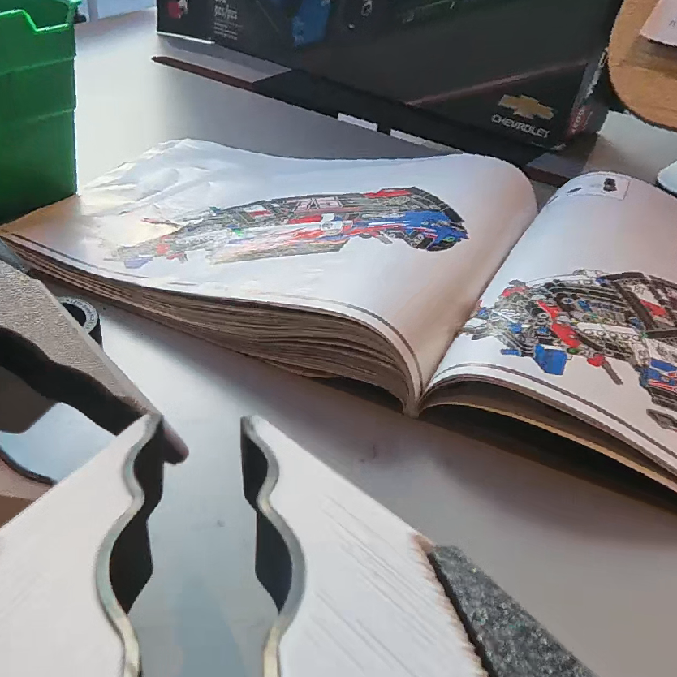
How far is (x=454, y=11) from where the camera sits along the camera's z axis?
577 mm

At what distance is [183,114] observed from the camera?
1.871 ft

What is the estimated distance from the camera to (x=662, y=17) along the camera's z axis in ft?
1.438

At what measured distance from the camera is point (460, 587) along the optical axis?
0.293 ft

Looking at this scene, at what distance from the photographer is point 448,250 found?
33.7 centimetres

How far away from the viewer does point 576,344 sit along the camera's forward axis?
0.287 meters

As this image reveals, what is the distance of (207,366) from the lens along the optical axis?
299 mm

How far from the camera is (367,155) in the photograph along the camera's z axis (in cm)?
52.9

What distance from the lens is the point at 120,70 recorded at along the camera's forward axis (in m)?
0.649
